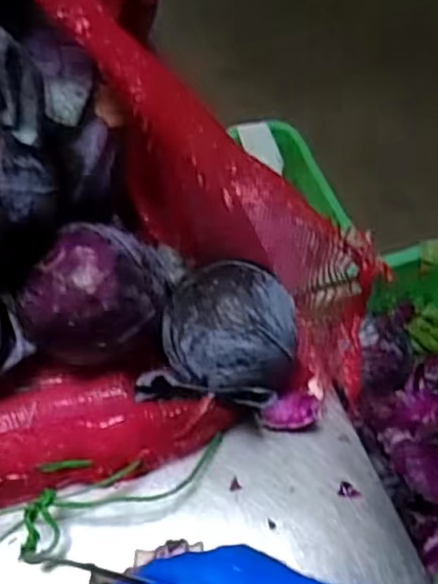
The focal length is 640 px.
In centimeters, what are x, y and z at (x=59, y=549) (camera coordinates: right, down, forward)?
(-12.5, 20.2, 47.6)

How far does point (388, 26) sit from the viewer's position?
189.6 cm

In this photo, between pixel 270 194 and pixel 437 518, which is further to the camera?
pixel 437 518

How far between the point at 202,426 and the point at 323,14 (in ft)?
5.661

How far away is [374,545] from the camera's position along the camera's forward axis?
0.501 metres

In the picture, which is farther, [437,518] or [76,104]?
[437,518]

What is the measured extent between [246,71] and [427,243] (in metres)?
1.179

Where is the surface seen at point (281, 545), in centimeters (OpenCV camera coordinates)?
(5.1, 20.5, 49.6)

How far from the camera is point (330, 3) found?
197.5 centimetres

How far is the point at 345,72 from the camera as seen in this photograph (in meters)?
1.916

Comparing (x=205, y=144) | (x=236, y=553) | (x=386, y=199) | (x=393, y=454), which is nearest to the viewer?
(x=236, y=553)

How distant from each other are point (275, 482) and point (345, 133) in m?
1.538

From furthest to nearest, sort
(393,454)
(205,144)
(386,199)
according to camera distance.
(386,199) > (393,454) > (205,144)

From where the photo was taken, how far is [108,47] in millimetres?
478

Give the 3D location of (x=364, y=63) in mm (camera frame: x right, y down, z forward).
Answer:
(400, -619, 1906)

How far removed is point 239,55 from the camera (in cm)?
198.5

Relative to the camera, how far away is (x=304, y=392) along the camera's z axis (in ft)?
1.813

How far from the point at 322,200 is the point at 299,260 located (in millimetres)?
837

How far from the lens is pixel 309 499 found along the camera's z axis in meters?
0.522

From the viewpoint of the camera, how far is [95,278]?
1.655 ft

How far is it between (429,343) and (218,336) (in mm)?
576

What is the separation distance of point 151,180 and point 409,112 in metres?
1.467
